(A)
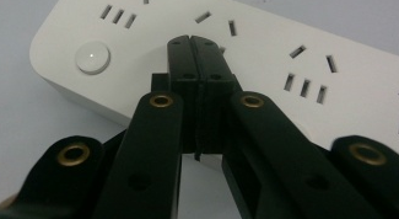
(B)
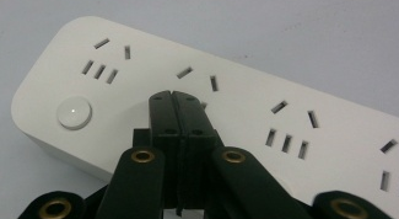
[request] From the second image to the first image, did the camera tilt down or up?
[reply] down
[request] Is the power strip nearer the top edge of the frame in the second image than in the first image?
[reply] no
